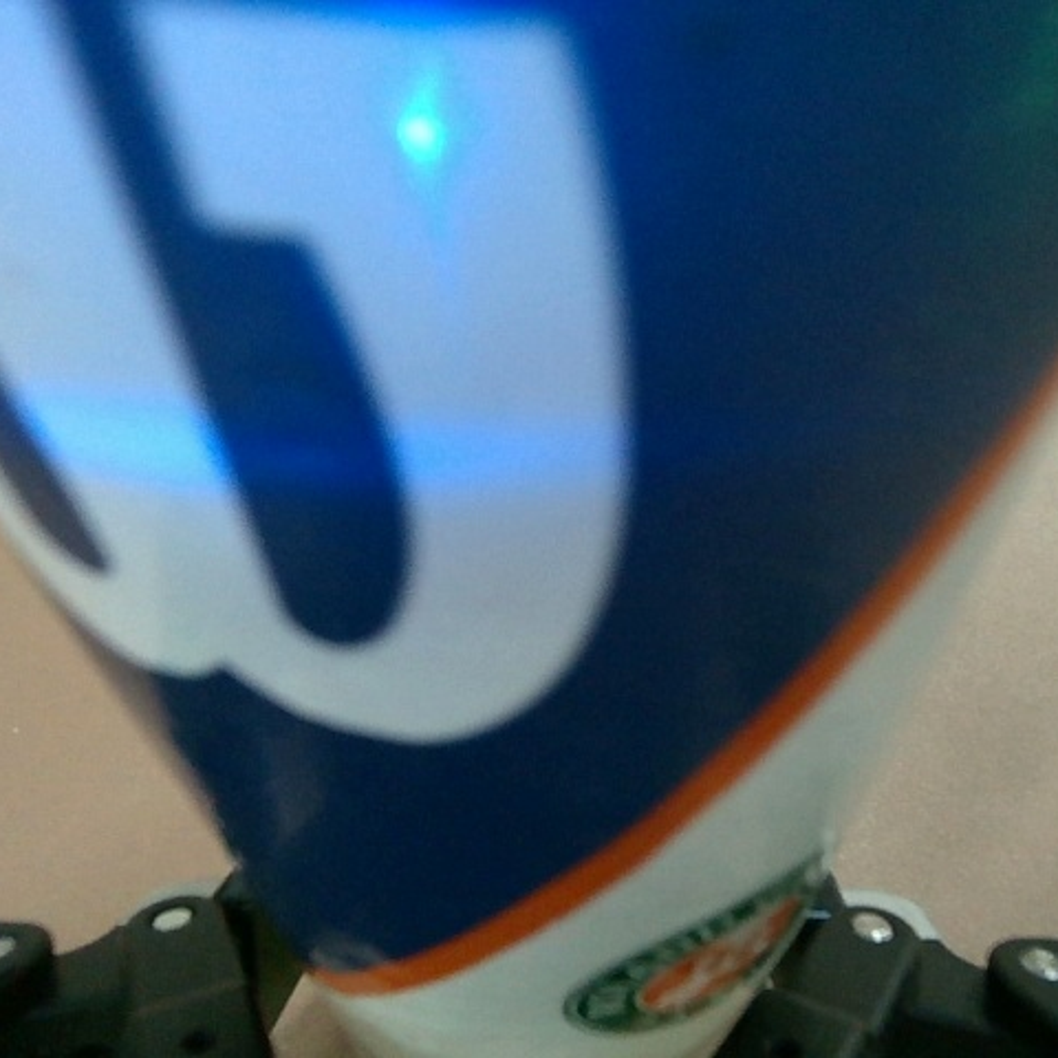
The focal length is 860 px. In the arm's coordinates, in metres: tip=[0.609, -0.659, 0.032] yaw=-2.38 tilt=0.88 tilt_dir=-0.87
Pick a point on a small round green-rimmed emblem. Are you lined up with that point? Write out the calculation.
Small round green-rimmed emblem: pixel (679, 975)
Spot straight below the gripper: (546, 915)
Gap right in the image ≈ 0.012 m
Gap up in the image ≈ -0.046 m
Image right, in the arm's axes = (cos(yaw), sin(yaw)) = (cos(-2.38), sin(-2.38)) = (-0.724, -0.690)
Image up, in the arm's axes = (-sin(yaw), cos(yaw)) = (0.690, -0.724)
Move = gap right × image right + gap up × image up = 0.012 × (-0.724, -0.690) + (-0.046) × (0.690, -0.724) = (-0.040, 0.025) m
New position = tip + move = (0.609, -0.659) + (-0.040, 0.025) = (0.569, -0.634) m
Distance to move = √((-0.040)² + 0.025²) = 0.047 m
Lined up (within 0.02 m)? 0.047 ≥ 0.02, so no
